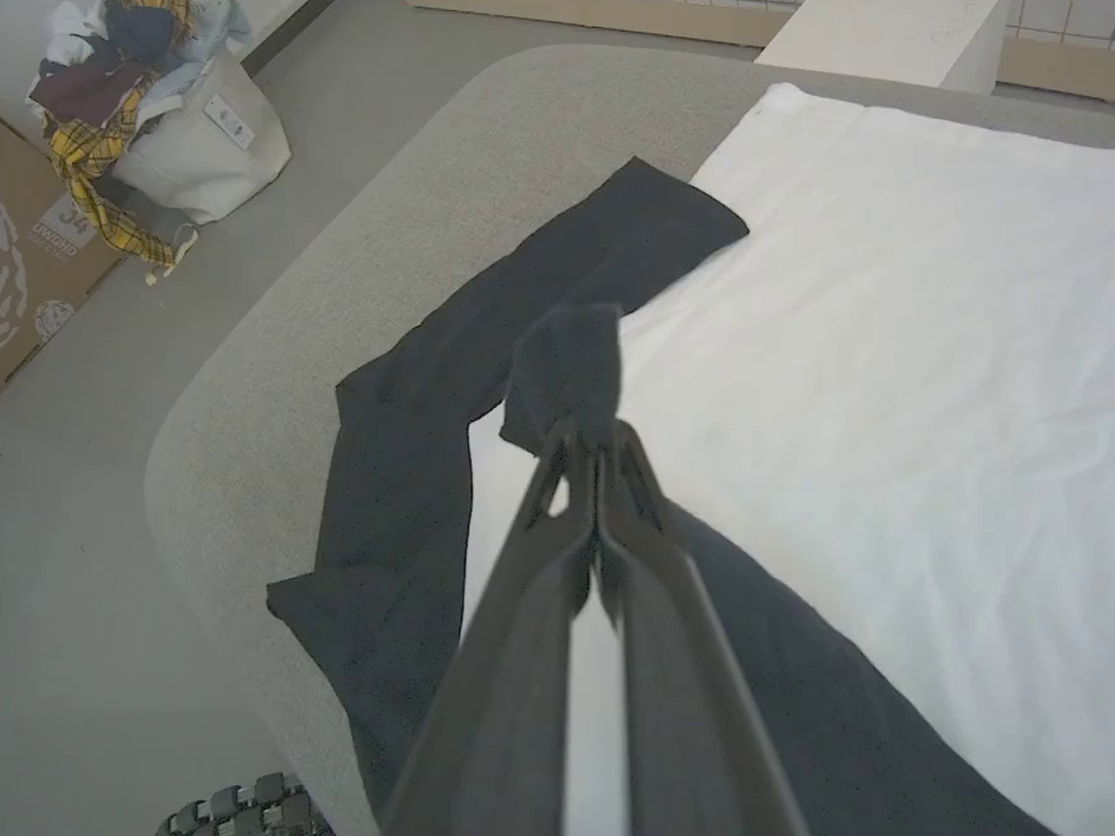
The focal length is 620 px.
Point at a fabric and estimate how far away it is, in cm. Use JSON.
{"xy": [369, 612], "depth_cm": 28.3}
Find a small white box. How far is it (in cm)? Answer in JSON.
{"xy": [892, 23], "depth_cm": 67.6}
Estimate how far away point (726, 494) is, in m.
0.250
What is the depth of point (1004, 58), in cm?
75.6
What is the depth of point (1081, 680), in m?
0.181
